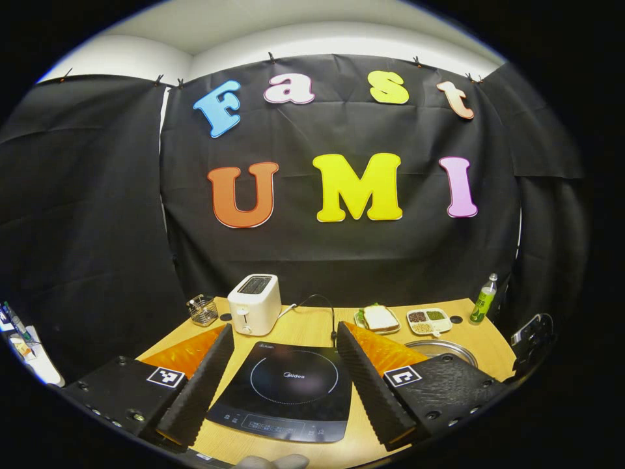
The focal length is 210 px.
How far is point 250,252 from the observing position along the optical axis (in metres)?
0.825

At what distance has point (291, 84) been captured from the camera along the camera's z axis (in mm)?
686

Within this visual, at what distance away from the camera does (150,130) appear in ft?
2.024

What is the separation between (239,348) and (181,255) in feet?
1.937

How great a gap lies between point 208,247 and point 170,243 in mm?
198

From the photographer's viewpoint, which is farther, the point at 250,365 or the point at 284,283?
the point at 284,283

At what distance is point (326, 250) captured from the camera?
81.7cm

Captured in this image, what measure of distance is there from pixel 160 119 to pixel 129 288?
0.898m

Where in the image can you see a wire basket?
(202, 310)

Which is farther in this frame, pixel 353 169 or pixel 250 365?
pixel 353 169

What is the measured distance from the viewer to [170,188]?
78.3 centimetres

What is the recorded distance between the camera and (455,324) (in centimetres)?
50.9

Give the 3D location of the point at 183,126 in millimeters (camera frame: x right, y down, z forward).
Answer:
(-600, -600, 729)

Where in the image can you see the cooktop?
(288,391)

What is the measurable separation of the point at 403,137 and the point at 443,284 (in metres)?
0.736

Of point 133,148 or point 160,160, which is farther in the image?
point 160,160

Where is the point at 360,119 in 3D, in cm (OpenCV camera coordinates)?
(20.7, -52.8, 71.4)

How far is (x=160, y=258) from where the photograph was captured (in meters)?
0.728

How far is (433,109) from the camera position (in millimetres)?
659
